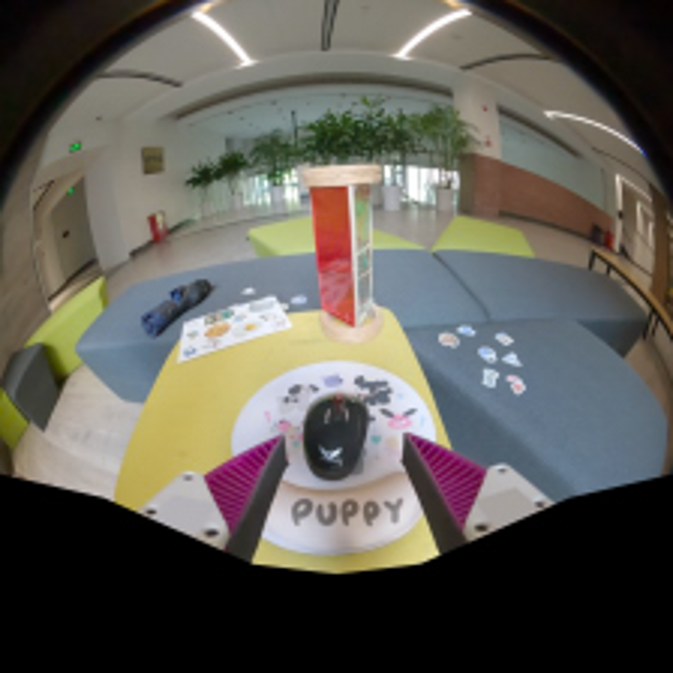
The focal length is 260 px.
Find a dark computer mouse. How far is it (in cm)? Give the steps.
Location: (334, 425)
Edges: (304, 437), (365, 437)
Size in the image = 365 − 304 = 61 px
Physical size ≈ 5.5 cm
Distance = focal length × physical size / size in the image = 260 × 5.5 / 61 = 23.4 cm
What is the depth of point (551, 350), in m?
0.404
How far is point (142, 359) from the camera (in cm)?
59.7
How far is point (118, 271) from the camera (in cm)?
292.6
